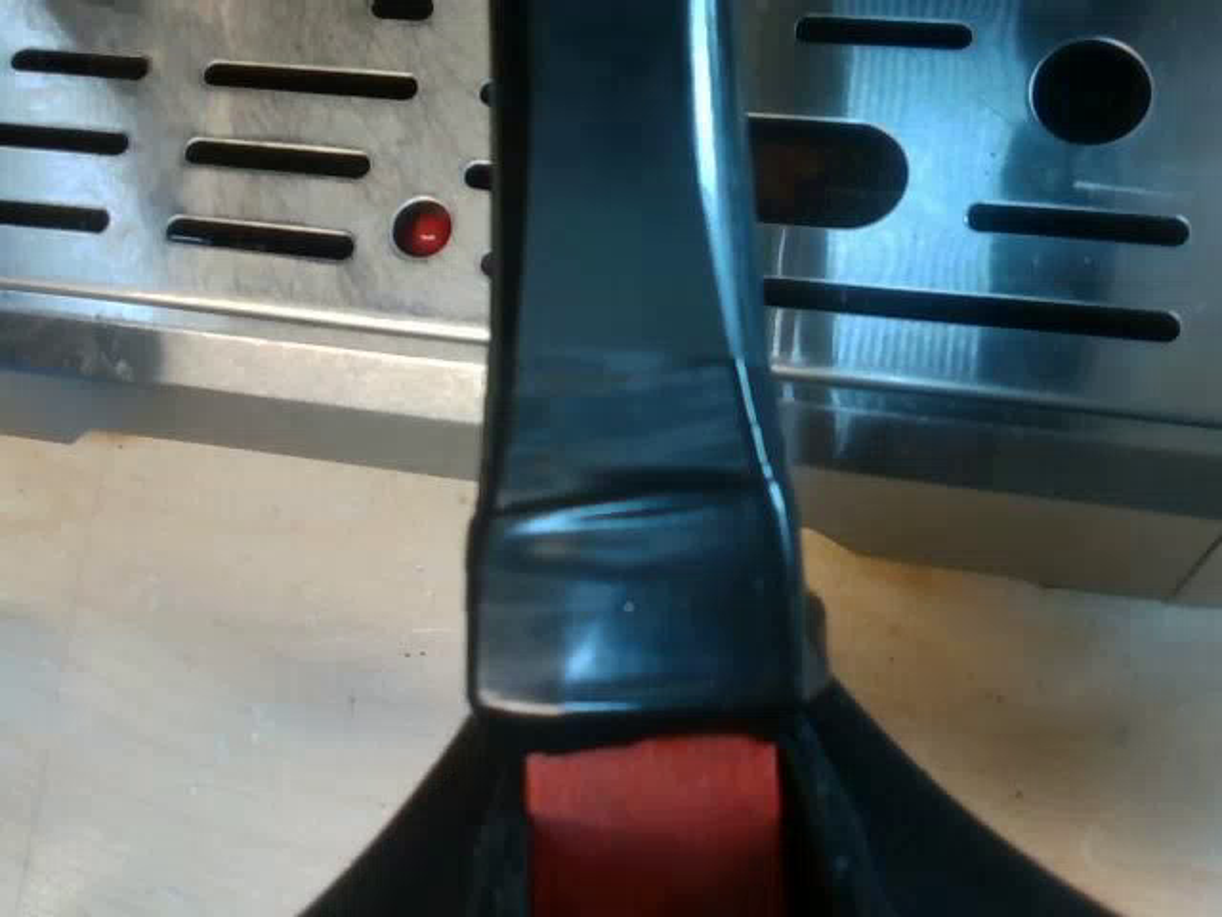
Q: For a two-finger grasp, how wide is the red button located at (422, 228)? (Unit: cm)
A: I'd estimate 1.1 cm.
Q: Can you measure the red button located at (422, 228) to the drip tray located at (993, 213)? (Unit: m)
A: About 0.098 m, straight-line.
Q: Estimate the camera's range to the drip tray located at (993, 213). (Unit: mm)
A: Looks like 191 mm.
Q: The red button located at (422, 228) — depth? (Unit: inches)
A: Close to 8.2 in.
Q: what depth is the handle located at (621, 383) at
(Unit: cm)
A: The camera is 9.2 cm from the handle located at (621, 383).
